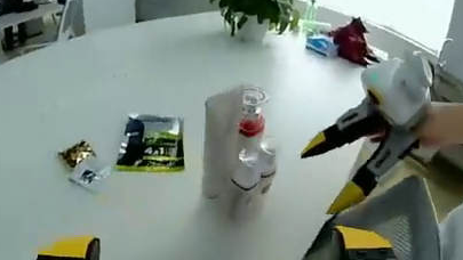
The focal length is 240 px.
### How wide is the green packet at (x=150, y=148) from the gripper's point of view? Roughly is fine.
12 centimetres.

### Roughly how far is the bottle at (x=246, y=171) from the potted plant at (x=254, y=6) in the actual scene? Roughly is fine.
84 centimetres.

